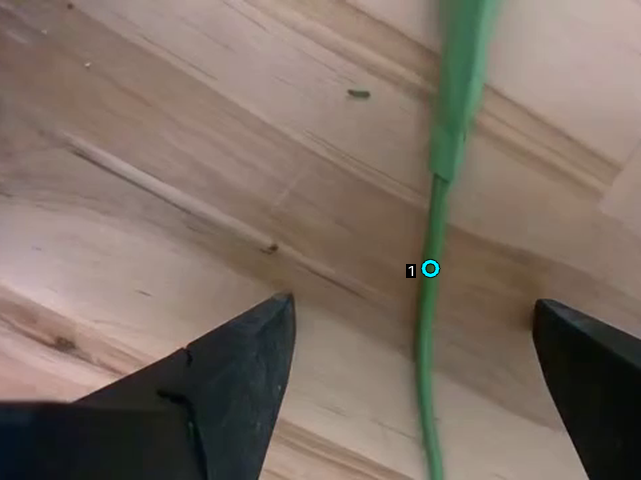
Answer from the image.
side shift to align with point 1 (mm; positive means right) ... +2
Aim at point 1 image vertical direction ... up
